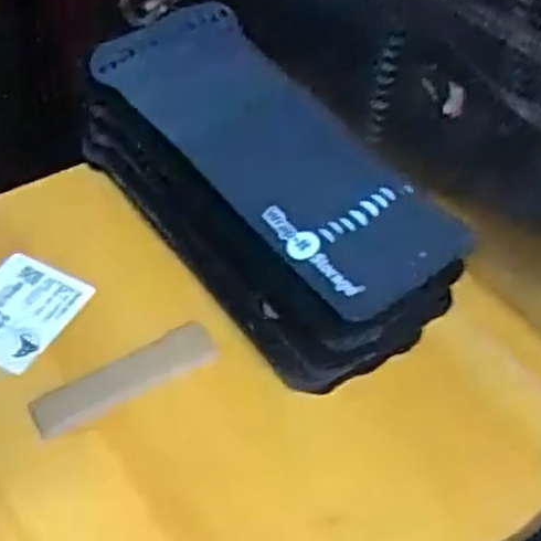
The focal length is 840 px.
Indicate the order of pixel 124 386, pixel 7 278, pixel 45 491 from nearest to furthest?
pixel 45 491 < pixel 124 386 < pixel 7 278

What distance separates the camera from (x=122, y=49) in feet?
1.413

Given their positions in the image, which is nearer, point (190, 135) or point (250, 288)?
point (250, 288)

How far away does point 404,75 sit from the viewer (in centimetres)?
43.2

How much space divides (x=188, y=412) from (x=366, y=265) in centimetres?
10.0

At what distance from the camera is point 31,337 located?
39.0cm

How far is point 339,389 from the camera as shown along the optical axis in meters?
0.381

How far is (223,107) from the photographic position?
44.5cm

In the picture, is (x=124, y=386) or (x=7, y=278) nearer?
(x=124, y=386)

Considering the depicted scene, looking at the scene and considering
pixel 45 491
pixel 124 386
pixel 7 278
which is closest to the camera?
pixel 45 491

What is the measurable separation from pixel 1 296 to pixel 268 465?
0.155m

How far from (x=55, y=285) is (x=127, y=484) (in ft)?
0.381

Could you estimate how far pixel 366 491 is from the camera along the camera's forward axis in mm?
349

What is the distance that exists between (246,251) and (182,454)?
93mm

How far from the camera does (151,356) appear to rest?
15.23 inches

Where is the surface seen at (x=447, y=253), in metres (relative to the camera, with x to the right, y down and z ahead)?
(0.071, -0.007, 0.346)

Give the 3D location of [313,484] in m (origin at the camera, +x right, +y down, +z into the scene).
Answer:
(0.017, 0.087, 0.348)

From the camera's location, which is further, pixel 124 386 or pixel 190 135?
pixel 190 135

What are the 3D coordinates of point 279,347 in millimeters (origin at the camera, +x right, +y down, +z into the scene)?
(4, 35, 384)

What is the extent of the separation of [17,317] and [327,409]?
0.499ft

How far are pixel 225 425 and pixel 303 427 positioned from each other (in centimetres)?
3.3

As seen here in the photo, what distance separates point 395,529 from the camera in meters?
0.341

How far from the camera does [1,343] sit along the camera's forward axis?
0.385 meters
